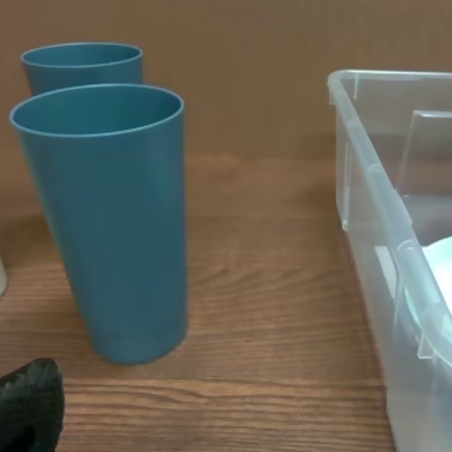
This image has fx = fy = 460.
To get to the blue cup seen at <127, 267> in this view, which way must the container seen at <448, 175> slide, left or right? left
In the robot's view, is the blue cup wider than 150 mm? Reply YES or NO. NO
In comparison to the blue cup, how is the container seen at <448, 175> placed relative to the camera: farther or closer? farther
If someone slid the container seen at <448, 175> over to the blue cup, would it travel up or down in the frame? down
